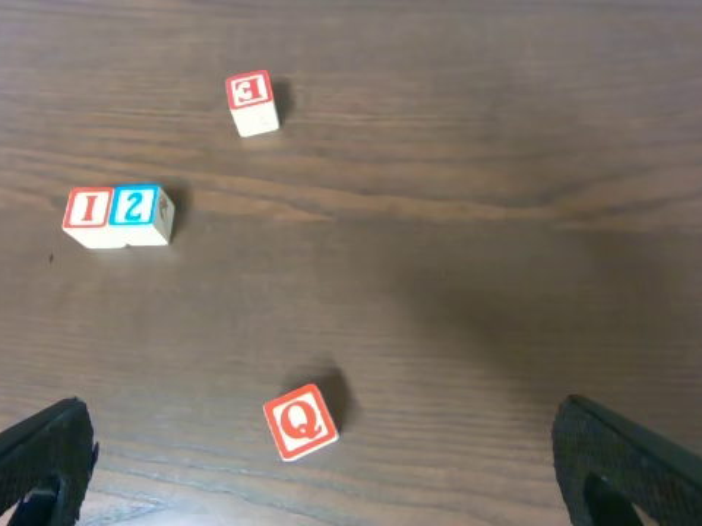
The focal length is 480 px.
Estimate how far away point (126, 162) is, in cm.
34.9
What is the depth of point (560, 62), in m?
0.349
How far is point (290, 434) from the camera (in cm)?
23.9
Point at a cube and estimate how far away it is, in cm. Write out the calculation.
Position in the image: (250, 94)
Opposite edges: (245, 73), (258, 133)
Span in pixels = √((258 − 245)² + (133 − 73)²) = 61 px
Actual span ≈ 4.1 cm
Depth = focal length × actual span / span in pixels = 480 × 4.1 / 61 = 32.3 cm
